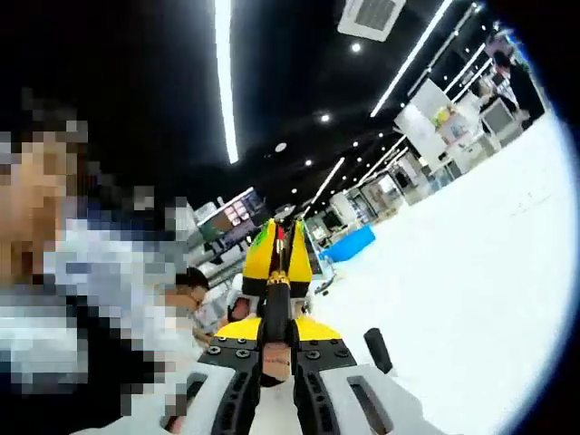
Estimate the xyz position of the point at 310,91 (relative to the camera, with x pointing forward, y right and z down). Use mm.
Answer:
(2622, 485, -2312)

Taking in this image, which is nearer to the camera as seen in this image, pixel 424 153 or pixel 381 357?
pixel 381 357

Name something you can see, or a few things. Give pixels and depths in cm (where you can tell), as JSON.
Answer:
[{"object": "table", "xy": [471, 272]}, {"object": "black cap", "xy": [275, 317], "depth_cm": 10.5}]

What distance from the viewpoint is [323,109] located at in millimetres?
3151

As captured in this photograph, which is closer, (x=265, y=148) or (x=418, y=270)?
(x=418, y=270)

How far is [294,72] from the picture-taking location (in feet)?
6.995

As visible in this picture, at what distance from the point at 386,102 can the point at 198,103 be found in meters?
4.357

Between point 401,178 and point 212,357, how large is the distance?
241.10 inches

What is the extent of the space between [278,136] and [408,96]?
3.917 metres

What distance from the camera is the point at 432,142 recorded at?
11.189 feet

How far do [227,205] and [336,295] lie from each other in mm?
1494

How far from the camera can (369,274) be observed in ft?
1.595

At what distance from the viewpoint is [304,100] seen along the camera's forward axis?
2776 mm

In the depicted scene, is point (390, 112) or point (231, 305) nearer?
point (231, 305)

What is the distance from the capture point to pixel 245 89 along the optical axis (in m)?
2.121

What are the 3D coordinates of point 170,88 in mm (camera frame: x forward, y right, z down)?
(1522, -1313, -1656)

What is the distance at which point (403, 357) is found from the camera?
0.131 metres

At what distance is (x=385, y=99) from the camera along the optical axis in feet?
10.513
